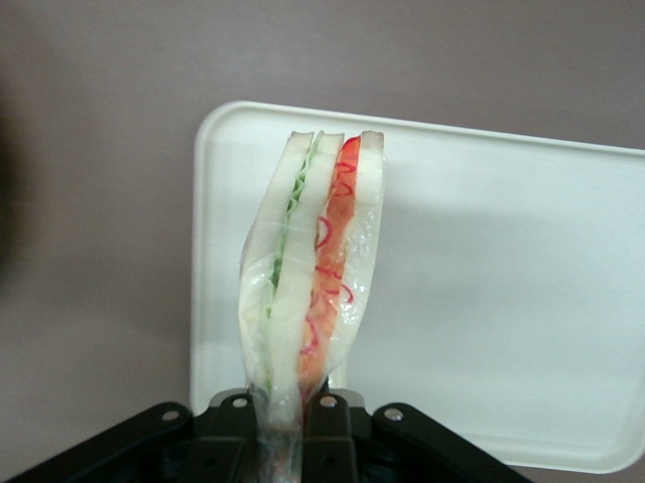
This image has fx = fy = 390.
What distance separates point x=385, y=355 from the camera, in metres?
0.318 metres
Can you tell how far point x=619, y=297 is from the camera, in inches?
11.8 inches
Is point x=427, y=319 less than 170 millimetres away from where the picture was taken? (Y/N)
N
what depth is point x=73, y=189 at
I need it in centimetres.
28.4 centimetres
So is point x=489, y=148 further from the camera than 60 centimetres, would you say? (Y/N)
N
